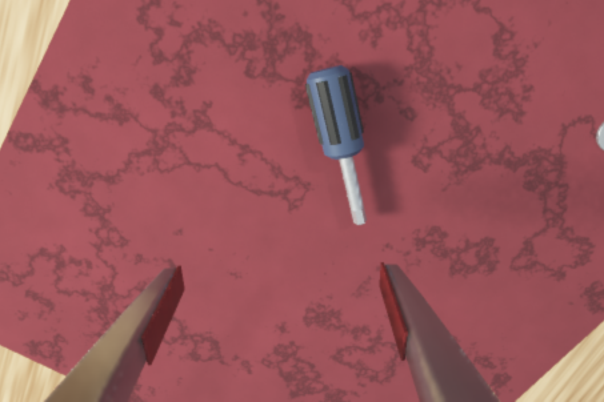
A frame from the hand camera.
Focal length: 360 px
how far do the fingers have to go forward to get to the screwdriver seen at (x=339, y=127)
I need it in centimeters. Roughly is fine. 7 cm
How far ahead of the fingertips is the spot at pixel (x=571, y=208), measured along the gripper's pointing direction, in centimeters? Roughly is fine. 9 cm
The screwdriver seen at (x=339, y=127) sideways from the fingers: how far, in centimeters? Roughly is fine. 3 cm right
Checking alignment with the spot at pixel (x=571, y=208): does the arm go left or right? Right
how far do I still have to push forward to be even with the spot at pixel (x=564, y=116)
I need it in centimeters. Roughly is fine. 10 cm
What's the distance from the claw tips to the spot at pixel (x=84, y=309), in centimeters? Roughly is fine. 19 cm
